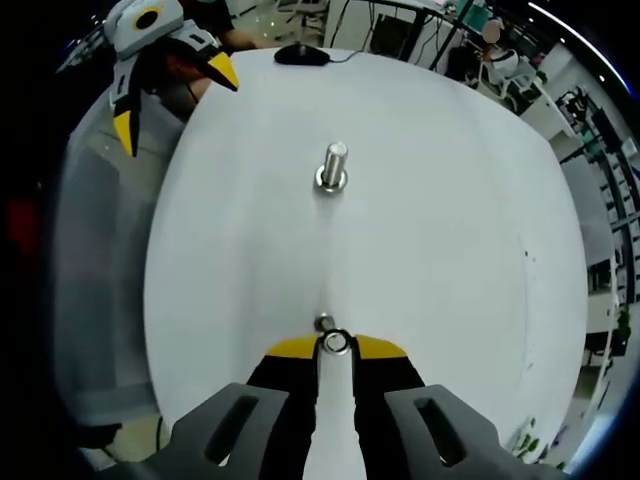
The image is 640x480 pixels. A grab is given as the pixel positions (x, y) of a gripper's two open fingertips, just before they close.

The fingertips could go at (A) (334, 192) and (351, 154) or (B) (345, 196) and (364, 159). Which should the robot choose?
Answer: A

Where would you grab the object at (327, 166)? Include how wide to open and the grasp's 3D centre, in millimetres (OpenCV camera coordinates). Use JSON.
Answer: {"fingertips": [[313, 164], [353, 173]], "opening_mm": 41, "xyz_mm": [6, -76, 202]}

